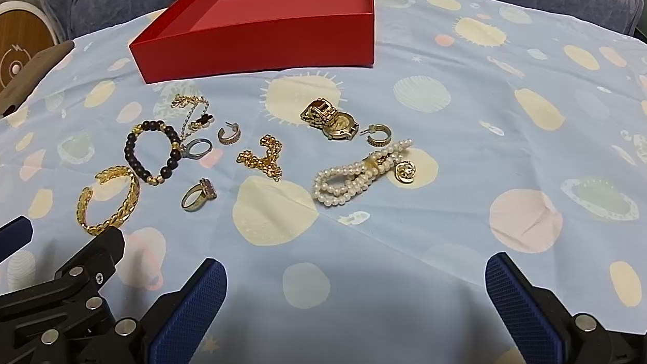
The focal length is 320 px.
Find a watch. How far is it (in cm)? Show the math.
Location: (337, 123)
Endpoints: (309, 104), (353, 137)
Apparent size = sqrt((353 - 309)**2 + (137 - 104)**2) = 55 px
True size ~ 3.9 cm
Distance from the camera = focal length * true size / apparent size = 320 * 3.9 / 55 = 22.7 cm
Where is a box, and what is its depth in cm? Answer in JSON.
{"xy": [259, 46], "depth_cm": 25.3}
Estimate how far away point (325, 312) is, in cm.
14.1
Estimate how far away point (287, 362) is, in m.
0.124
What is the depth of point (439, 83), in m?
0.257
